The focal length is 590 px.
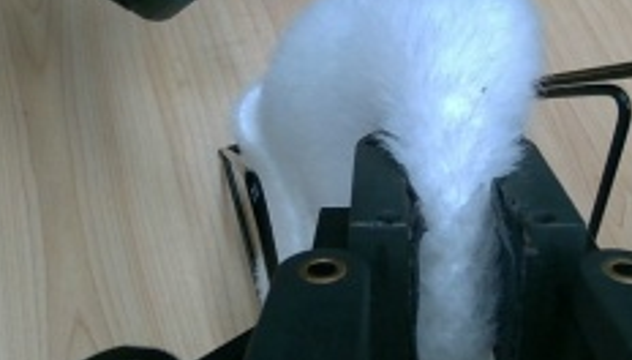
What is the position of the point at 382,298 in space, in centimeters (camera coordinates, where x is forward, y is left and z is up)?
(8.0, -0.9, -1.6)

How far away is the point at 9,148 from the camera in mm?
321

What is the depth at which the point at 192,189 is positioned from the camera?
12.44 inches

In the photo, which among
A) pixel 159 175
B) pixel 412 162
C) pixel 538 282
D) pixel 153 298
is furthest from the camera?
pixel 159 175

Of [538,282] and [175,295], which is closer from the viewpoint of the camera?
[538,282]

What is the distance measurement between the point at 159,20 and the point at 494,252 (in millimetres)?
195

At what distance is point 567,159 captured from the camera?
1.085ft

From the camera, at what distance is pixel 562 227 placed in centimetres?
7.4

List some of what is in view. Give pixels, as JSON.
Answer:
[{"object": "white fleece", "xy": [434, 58]}]

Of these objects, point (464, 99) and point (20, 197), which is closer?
point (464, 99)

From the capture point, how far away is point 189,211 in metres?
0.31

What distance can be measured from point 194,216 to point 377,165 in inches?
8.91

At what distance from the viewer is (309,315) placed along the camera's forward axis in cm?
6.3

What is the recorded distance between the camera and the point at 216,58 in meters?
0.35

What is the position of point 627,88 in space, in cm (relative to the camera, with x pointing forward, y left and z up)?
(35.3, -19.9, 5.8)

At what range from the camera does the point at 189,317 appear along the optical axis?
291 mm
